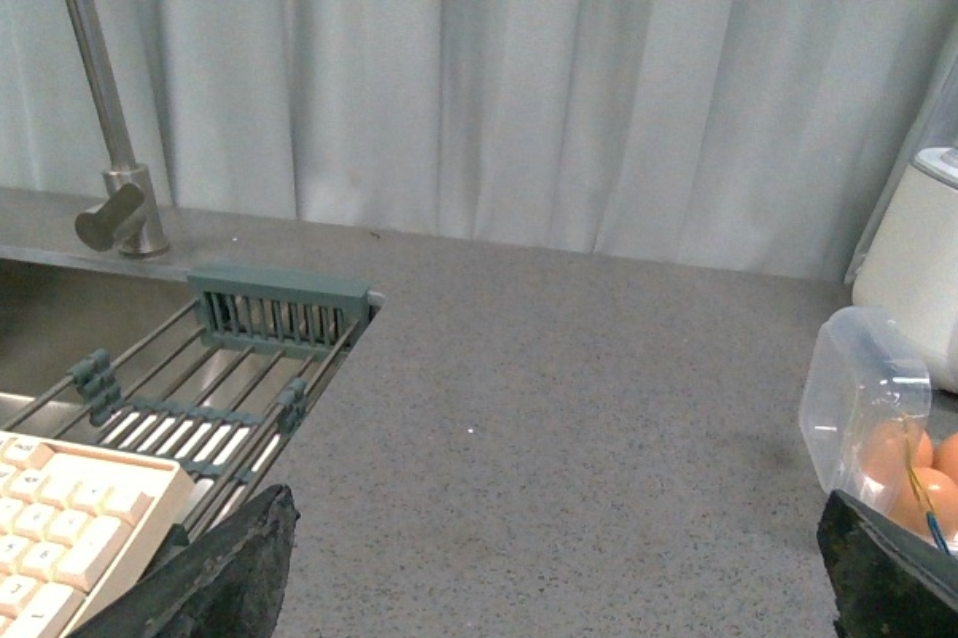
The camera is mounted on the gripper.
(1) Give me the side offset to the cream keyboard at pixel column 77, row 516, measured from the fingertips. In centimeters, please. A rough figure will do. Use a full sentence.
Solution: The sideways correction needed to align the end effector with the cream keyboard at pixel column 77, row 516 is 22cm to the left.
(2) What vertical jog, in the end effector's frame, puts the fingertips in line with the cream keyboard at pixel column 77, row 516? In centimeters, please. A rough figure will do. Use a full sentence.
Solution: The gripper's vertical error to the cream keyboard at pixel column 77, row 516, expressed in its own frame, is 15cm down.
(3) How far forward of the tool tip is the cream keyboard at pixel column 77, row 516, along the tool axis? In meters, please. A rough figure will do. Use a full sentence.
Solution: Along the gripper's pointing direction, the cream keyboard at pixel column 77, row 516 lies ahead of the fingertips by 0.16m.
